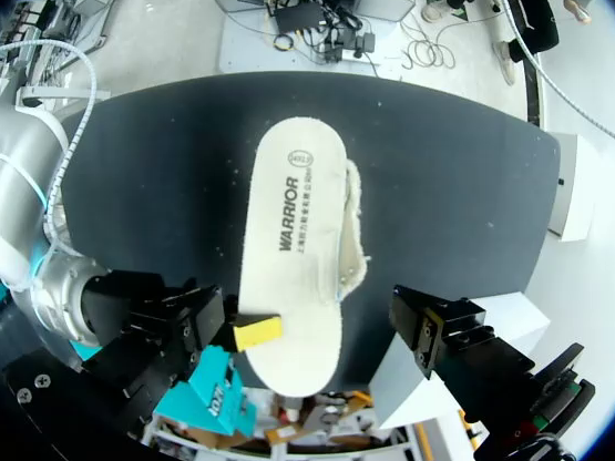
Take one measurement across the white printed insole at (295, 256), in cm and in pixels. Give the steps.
Physical size ≈ 6.8 cm
Edges: (243, 255), (338, 258)
Size in pixels = √((338 − 243)² + (258 − 255)²) = 95 px
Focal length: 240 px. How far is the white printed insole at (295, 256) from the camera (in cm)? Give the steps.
Distance from the camera = focal length × physical size ÷ size in pixels = 240 × 6.8 ÷ 95 = 17.2 cm
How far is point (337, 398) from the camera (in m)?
1.314
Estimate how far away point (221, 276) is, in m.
0.364
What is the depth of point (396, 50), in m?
0.790
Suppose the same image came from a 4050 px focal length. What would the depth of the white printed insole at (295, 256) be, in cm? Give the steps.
Distance from the camera = focal length × physical size ÷ size in pixels = 4050 × 6.8 ÷ 95 = 289.9 cm
